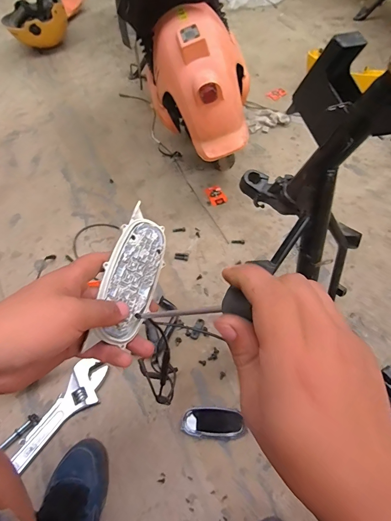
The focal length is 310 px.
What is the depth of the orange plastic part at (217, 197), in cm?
97.3
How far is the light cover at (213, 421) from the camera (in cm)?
65.4
